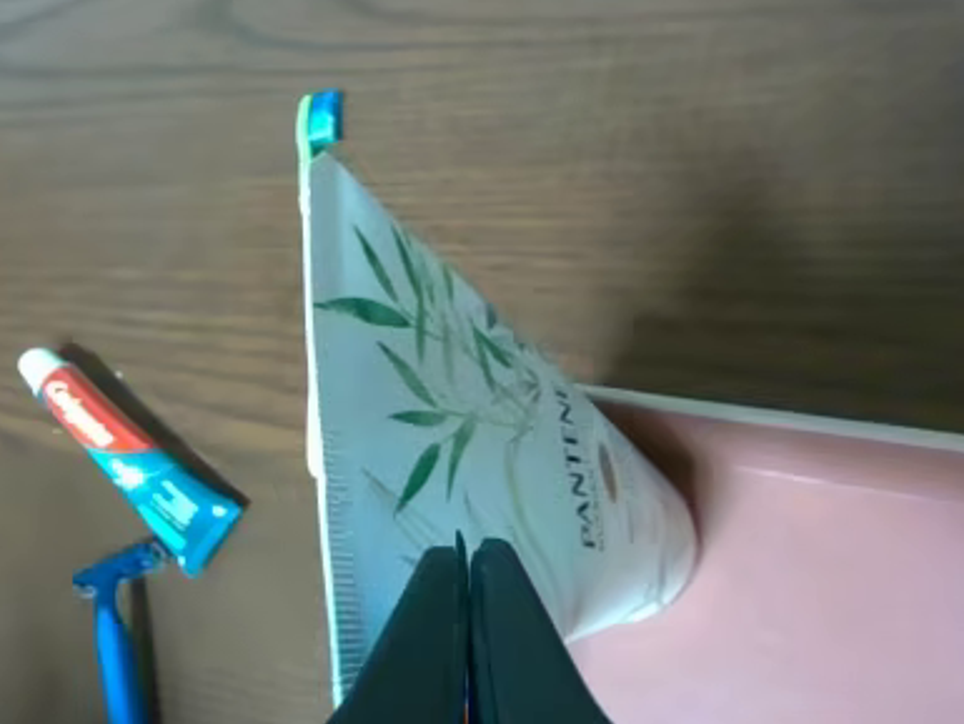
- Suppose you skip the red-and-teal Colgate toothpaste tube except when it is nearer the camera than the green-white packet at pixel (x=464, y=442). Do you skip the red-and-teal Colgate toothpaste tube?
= yes
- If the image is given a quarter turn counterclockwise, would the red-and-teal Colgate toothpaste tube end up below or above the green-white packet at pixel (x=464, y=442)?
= below
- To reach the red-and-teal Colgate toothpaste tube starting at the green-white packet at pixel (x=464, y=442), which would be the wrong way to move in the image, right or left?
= right
